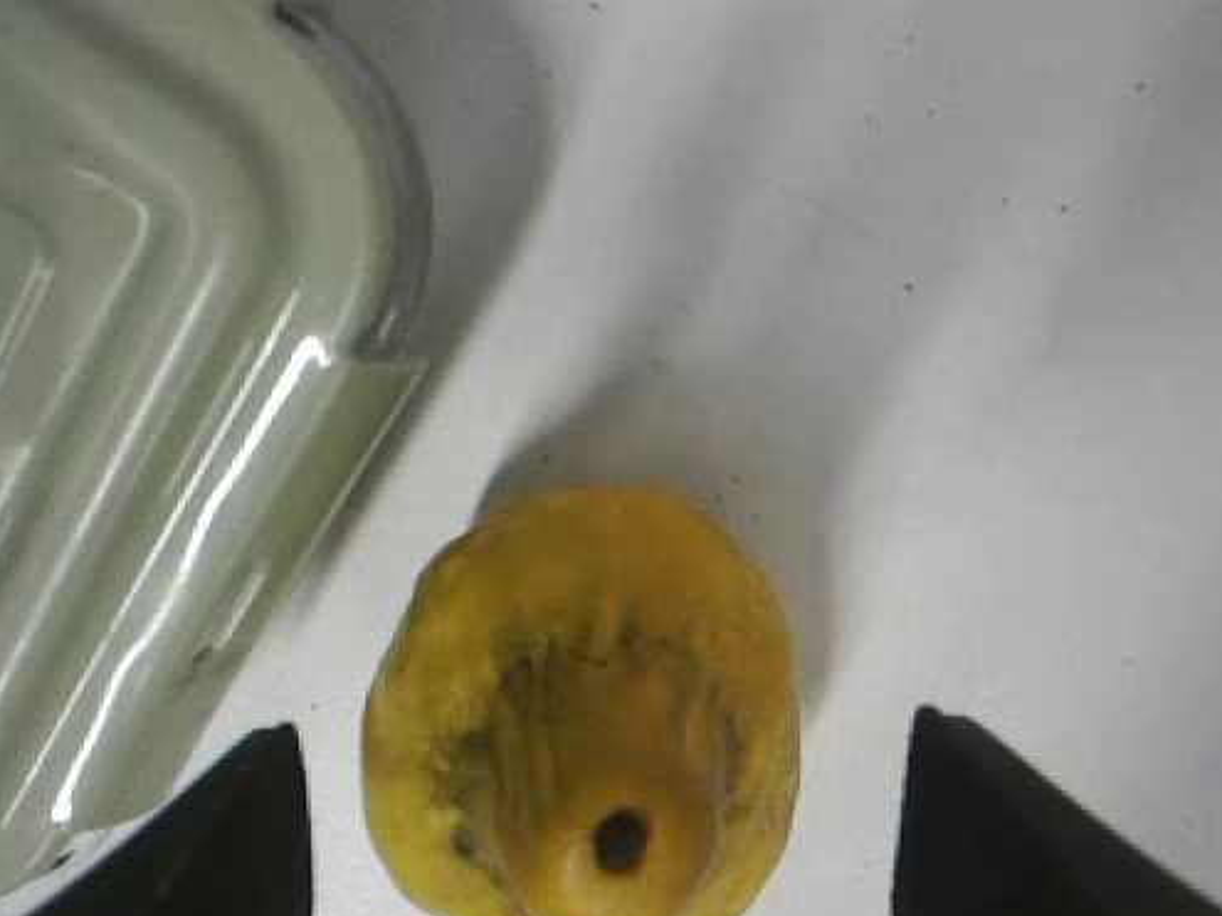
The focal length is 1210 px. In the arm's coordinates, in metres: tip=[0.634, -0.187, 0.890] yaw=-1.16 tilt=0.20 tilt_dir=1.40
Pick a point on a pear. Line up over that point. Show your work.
Pear: pixel (586, 717)
Where the gripper would land: (614, 756)
Gap right in the image ≈ -0.005 m
Gap up in the image ≈ 0.001 m
Image right, in the arm's axes = (cos(yaw), sin(yaw)) = (cos(-1.16), sin(-1.16)) = (0.399, -0.917)
Image up, in the arm's axes = (-sin(yaw), cos(yaw)) = (0.917, 0.399)
Move = gap right × image right + gap up × image up = -0.005 × (0.399, -0.917) + 0.001 × (0.917, 0.399) = (-0.001, 0.005) m
Goal = tip + move = (0.634, -0.187) + (-0.001, 0.005) = (0.633, -0.182) m
Distance to move = √((-0.001)² + 0.005²) = 0.005 m
Lined up before the move (within 0.02 m)? 0.005 < 0.02, so yes
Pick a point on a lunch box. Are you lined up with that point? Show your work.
Lunch box: pixel (43, 371)
Where the gripper would land: (614, 756)
Gap right in the image ≈ -0.076 m
Gap up in the image ≈ 0.035 m
Image right, in the arm's axes = (cos(yaw), sin(yaw)) = (cos(-1.16), sin(-1.16)) = (0.399, -0.917)
Image up, in the arm's axes = (-sin(yaw), cos(yaw)) = (0.917, 0.399)
Move = gap right × image right + gap up × image up = -0.076 × (0.399, -0.917) + 0.035 × (0.917, 0.399) = (0.002, 0.084) m
Goal = tip + move = (0.634, -0.187) + (0.002, 0.084) = (0.636, -0.103) m
Distance to move = √(0.002² + 0.084²) = 0.084 m
Lined up (within 0.02 m)? 0.084 ≥ 0.02, so no
